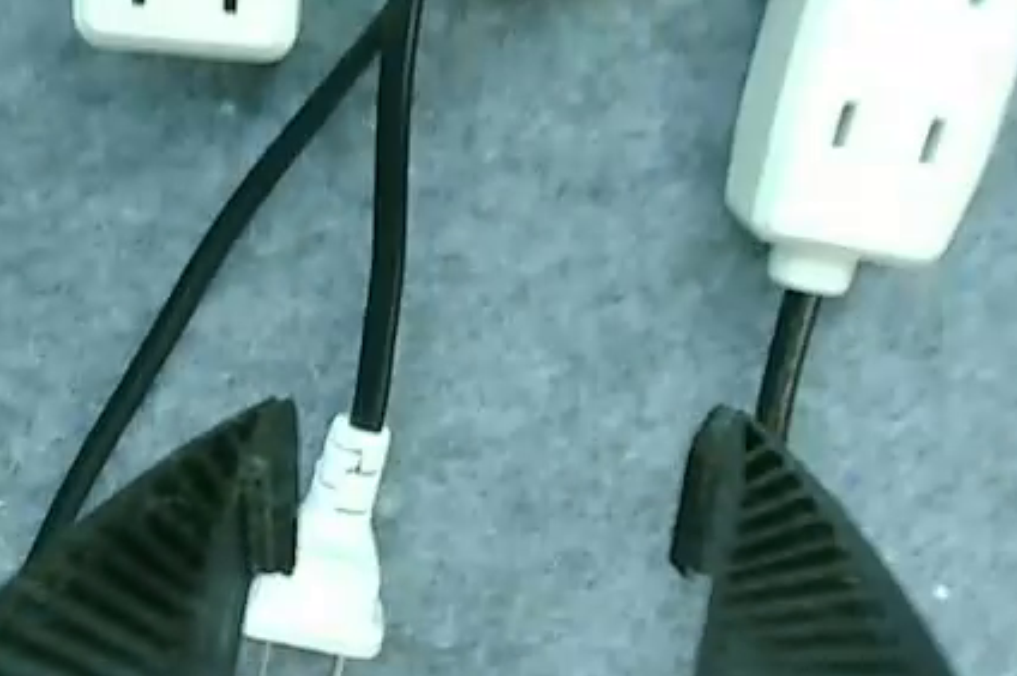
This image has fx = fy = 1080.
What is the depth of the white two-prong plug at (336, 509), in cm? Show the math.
Actual size ≈ 3.6 cm
Edges: (309, 648), (353, 428)
Size in the image = sqrt((353 - 309)^2 + (648 - 428)^2) = 224 px
Depth = focal length * actual size / size in the image = 1080 * 3.6 / 224 = 17.4 cm
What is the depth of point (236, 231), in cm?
16.7
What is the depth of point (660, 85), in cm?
16.3
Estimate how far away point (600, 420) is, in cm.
17.4
